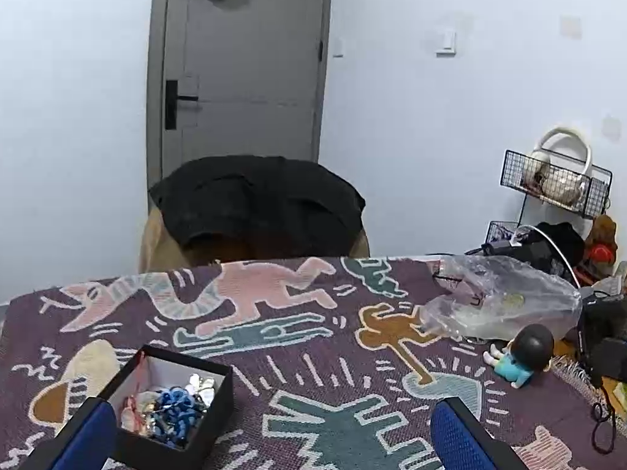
1. How long is the black garment seen at (293, 207)? Answer in a sentence.
Taking its longest dimension, the black garment seen at (293, 207) measures about 47.7 centimetres.
2. the black box seen at (174, 464) or the black garment seen at (293, 207) nearer to camera
Answer in a sentence.
The nearer to the camera, of the black box seen at (174, 464) and the black garment seen at (293, 207), is the black box.
